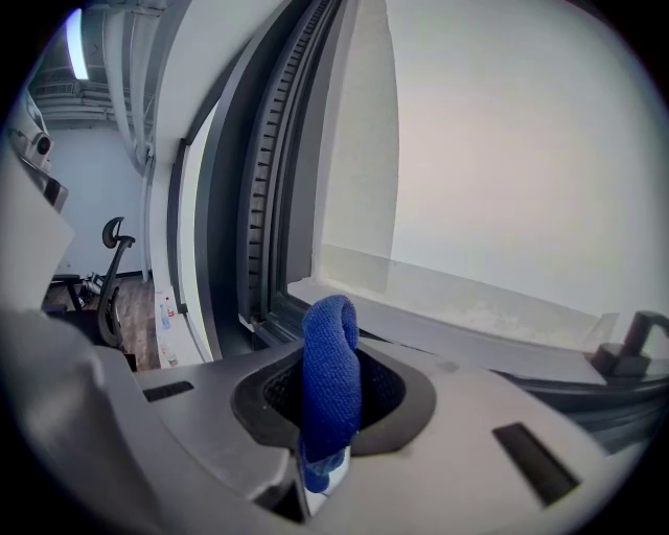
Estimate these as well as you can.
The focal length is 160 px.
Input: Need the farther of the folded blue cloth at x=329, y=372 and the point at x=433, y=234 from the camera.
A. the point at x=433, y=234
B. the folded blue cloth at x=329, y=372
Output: A. the point at x=433, y=234
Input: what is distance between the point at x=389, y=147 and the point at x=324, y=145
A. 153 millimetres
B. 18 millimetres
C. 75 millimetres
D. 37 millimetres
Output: C. 75 millimetres
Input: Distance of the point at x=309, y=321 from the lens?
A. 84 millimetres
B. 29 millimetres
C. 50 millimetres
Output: A. 84 millimetres
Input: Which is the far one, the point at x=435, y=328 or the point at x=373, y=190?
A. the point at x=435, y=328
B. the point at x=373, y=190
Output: B. the point at x=373, y=190
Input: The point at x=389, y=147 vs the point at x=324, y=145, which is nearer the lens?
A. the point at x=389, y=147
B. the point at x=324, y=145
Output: A. the point at x=389, y=147
